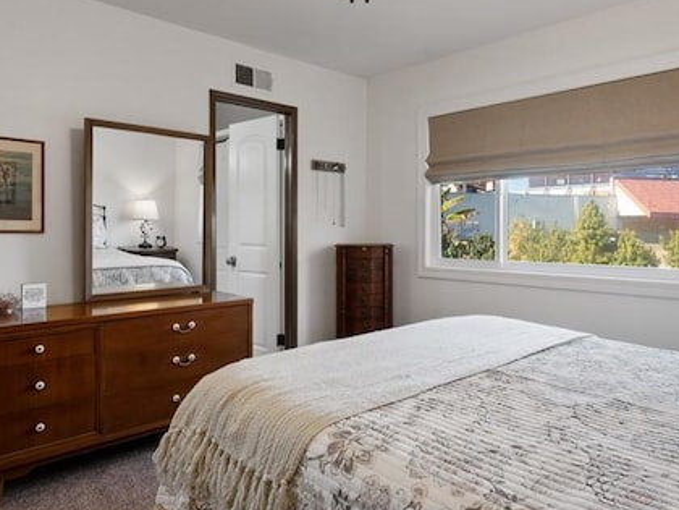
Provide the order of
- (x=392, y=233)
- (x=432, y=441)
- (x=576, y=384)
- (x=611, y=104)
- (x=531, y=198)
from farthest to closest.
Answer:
1. (x=392, y=233)
2. (x=531, y=198)
3. (x=611, y=104)
4. (x=576, y=384)
5. (x=432, y=441)

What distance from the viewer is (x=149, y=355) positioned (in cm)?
265

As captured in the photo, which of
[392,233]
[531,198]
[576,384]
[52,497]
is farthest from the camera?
[392,233]

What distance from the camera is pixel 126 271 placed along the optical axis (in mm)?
3039

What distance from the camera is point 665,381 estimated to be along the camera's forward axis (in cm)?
154

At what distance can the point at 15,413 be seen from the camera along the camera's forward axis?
7.52ft

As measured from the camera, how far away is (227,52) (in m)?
3.43

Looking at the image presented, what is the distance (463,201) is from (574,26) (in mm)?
1381

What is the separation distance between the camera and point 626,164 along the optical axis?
272 cm

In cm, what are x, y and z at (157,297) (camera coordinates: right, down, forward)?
(-108, 25, 309)

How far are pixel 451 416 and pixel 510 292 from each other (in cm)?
225

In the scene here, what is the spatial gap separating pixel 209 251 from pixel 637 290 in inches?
103

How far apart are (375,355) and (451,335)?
0.46 metres

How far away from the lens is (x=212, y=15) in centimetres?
302

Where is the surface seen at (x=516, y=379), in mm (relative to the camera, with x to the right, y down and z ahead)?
(566, 394, 1562)

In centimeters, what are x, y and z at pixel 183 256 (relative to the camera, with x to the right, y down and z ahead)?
(-98, 1, 324)

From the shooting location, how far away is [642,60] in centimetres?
264

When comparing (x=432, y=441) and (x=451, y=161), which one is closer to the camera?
(x=432, y=441)

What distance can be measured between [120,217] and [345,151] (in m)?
1.87

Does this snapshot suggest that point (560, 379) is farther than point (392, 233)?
No

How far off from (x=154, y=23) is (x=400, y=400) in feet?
9.32

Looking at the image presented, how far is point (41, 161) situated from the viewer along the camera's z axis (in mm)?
2755
